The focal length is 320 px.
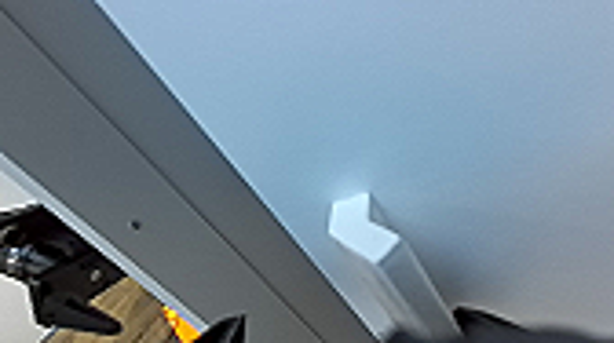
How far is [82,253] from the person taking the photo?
0.979 ft
